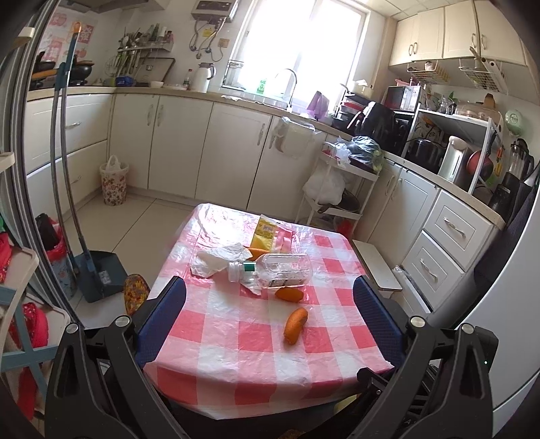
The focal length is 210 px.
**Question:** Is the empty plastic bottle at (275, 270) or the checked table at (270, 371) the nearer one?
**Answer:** checked table

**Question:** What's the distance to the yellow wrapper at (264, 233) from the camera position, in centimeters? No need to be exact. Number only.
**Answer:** 54

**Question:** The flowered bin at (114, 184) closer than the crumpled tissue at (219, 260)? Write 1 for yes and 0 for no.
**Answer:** 0

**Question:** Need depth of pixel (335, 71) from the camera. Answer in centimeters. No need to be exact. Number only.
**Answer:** 149

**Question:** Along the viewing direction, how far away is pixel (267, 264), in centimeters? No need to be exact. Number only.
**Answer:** 38

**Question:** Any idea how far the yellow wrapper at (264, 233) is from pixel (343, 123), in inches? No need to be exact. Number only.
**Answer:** 52

